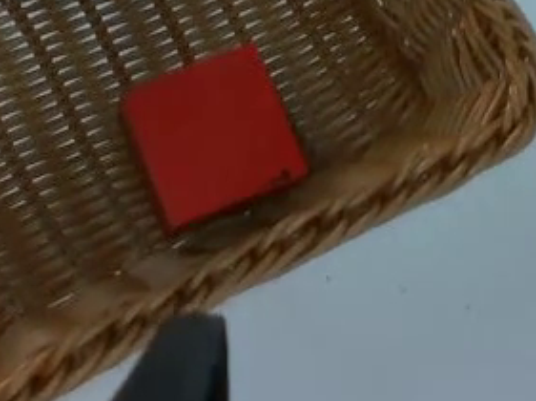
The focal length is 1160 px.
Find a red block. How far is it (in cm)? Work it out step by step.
Location: (210, 128)
Endpoints: (144, 163), (283, 108)
Span in pixels = √((283 − 144)² + (163 − 108)²) = 149 px
True span ≈ 6.5 cm
Depth = focal length × true span / span in pixels = 1160 × 6.5 / 149 = 50.6 cm
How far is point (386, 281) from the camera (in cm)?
54.6
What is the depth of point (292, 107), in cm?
56.2
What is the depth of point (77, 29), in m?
0.573
